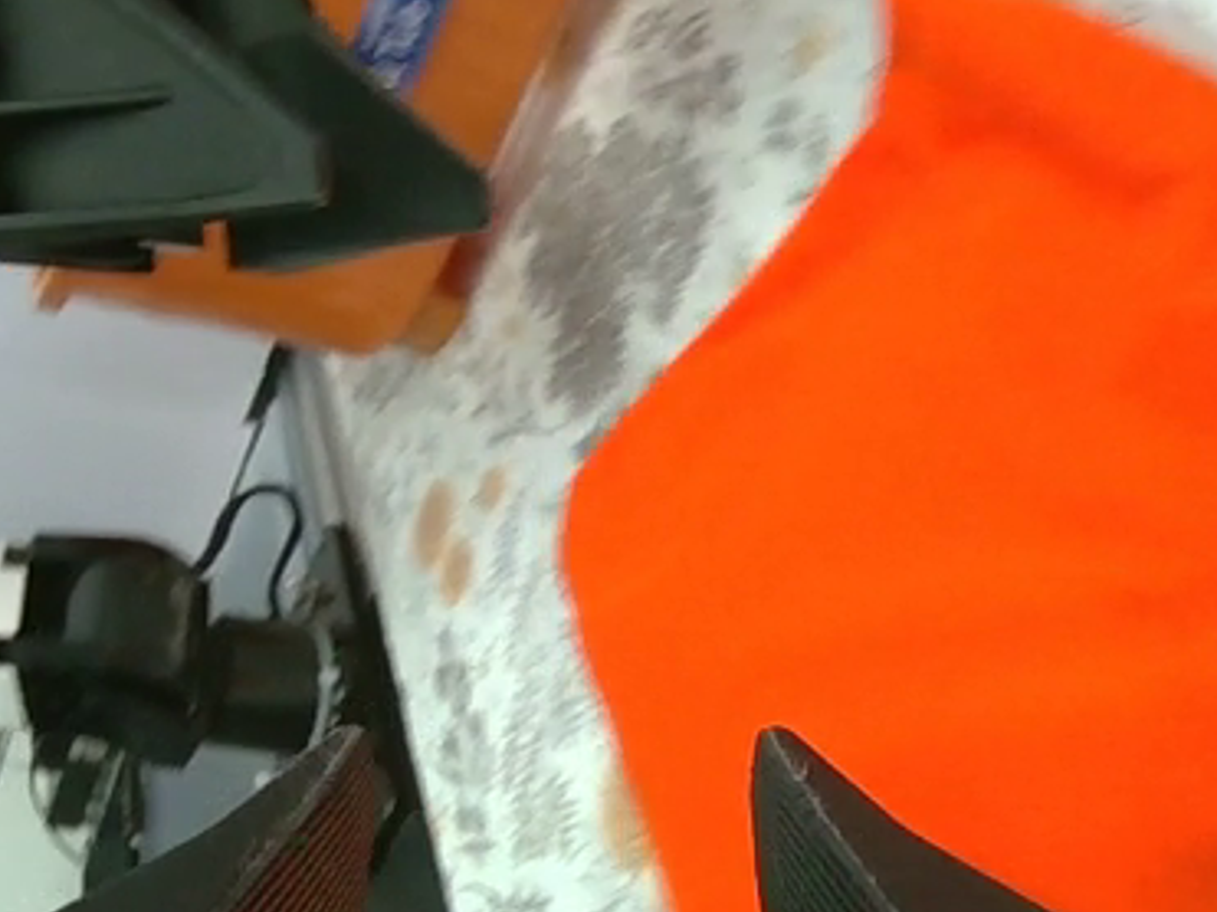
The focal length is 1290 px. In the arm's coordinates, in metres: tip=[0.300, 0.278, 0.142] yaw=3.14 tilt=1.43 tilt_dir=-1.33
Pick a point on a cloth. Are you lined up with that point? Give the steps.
Cloth: at (1077, 490)
Going straight down, the gripper lands at: (1154, 855)
Gap right in the picture ≈ -0.009 m
Gap up in the picture ≈ 0.071 m
Picture right, in the arm's axes = (cos(yaw), sin(yaw)) = (cos(3.14), sin(3.14)) = (-1.000, 0.002)
Picture up, in the arm's axes = (-sin(yaw), cos(yaw)) = (-0.002, -1.000)
Move = gap right × picture right + gap up × picture up = -0.009 × (-1.000, 0.002) + 0.071 × (-0.002, -1.000) = (0.009, -0.071) m
Target = tip + move = (0.300, 0.278) + (0.009, -0.071) = (0.309, 0.207) m
Length of the move = √(0.009² + (-0.071)²) = 0.072 m
Lined up (within 0.02 m)? 0.072 ≥ 0.02, so no
